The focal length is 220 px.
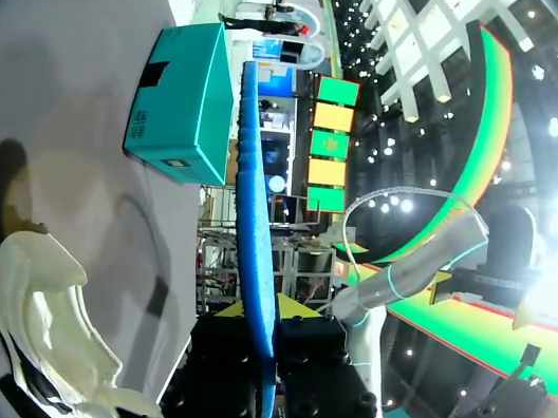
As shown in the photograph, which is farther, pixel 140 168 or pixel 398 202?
pixel 398 202

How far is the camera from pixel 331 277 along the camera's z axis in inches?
91.97

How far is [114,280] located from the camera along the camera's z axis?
300mm

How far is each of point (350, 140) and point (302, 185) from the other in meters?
2.414

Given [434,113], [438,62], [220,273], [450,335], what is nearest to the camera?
[220,273]

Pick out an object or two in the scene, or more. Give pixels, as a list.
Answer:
- insole [248,215]
- shoe [48,321]

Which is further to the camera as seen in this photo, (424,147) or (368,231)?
(368,231)

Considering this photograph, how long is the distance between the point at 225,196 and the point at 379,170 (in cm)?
480.7

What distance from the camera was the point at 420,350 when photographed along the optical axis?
3.979m

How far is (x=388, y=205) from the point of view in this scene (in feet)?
19.249

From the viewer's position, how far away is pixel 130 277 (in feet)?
1.181

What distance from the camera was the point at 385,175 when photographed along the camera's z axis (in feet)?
20.528

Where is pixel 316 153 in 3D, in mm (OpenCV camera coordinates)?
(1221, -1813, 7095)

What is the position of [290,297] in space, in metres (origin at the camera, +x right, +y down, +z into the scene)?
(0.124, 0.978, 2.349)

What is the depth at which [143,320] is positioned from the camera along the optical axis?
39.1 cm

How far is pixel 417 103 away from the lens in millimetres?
4839

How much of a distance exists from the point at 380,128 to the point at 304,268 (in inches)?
238.17

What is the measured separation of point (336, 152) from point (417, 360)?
22.418 ft
